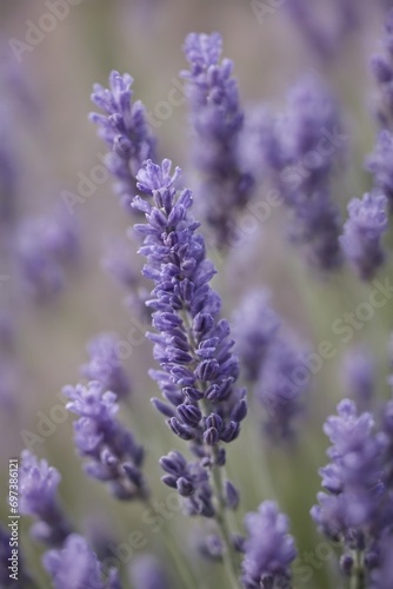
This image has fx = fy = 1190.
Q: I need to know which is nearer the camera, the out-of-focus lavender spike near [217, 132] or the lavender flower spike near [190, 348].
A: lavender flower spike
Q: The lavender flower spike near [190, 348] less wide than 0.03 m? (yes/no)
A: yes
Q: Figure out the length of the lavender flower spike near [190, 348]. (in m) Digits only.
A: 0.072
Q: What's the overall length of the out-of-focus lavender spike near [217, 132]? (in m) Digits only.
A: 0.045
